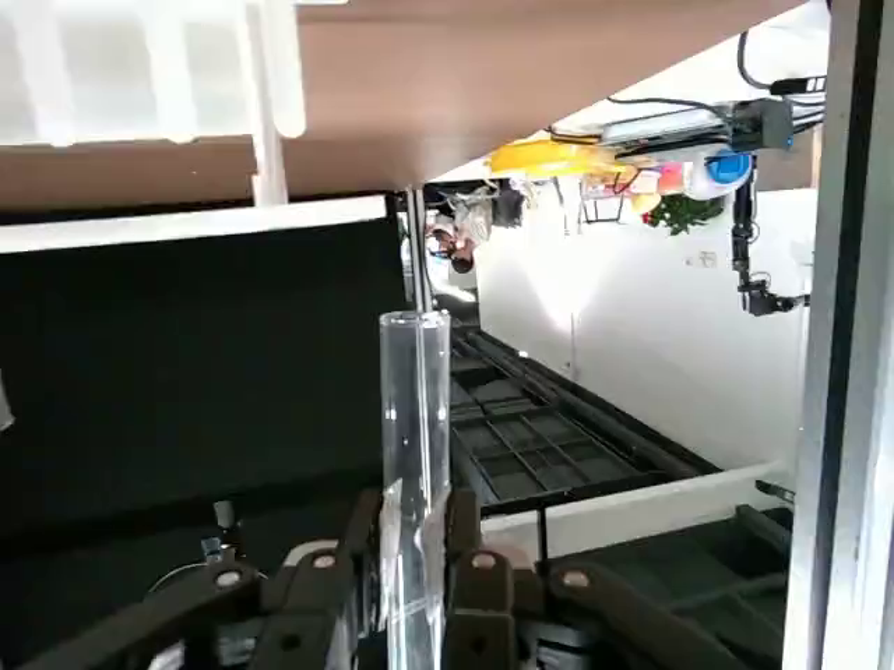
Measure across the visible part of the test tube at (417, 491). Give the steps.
Actual size ≈ 1.7 cm
Edge pixels: (384, 491), (449, 491)
Size in the image = 449 − 384 = 65 px
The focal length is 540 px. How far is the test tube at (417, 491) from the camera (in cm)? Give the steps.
Distance from the camera = focal length × actual size / size in the image = 540 × 1.7 / 65 = 14.1 cm
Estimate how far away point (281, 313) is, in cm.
136.2
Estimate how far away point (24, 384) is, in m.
1.235
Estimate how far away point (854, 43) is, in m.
0.232
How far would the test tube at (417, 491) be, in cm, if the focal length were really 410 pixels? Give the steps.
Distance from the camera = focal length × actual size / size in the image = 410 × 1.7 / 65 = 10.7 cm
